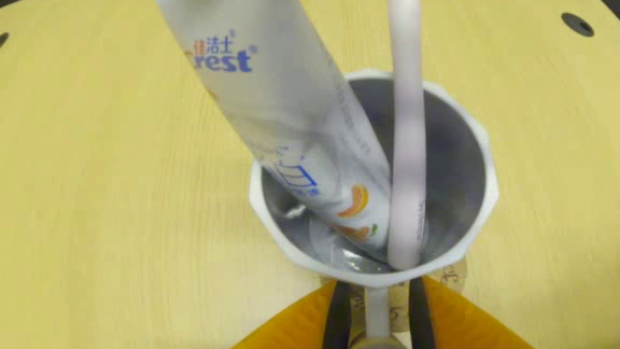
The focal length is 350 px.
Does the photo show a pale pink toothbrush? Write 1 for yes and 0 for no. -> 1
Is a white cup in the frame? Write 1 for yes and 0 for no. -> 1
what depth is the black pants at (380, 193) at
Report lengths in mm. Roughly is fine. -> This photo doesn't show any black pants.
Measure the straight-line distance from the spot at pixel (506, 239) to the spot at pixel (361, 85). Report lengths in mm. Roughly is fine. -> As the crow flies, the spot at pixel (506, 239) to the spot at pixel (361, 85) is 185 millimetres.
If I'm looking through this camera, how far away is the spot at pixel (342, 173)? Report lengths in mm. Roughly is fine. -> The distance between the lens and the spot at pixel (342, 173) is 95 millimetres.
